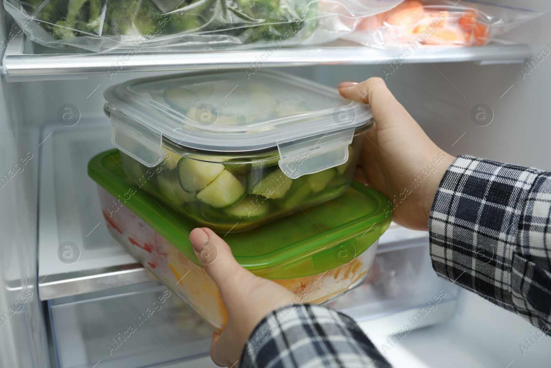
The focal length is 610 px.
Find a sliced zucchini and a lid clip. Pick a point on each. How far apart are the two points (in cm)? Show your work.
Sliced zucchini: at (222, 191), depth ≈ 39.2 cm
Lid clip: at (314, 152), depth ≈ 41.5 cm
Gap in the image plane ≈ 6.6 cm
Depth gap = 41.5 - 39.2 = 2.3 cm
Total distance = √(gap in the image plane² + depth gap²) = √(6.6² + 2.3²) = 7.0 cm
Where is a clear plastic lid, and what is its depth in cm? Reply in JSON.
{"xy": [236, 116], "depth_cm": 41.7}
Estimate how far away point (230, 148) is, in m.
0.385
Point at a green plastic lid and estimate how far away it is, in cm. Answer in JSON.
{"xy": [271, 239], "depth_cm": 42.8}
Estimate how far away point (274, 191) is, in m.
0.411
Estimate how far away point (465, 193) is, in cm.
42.8
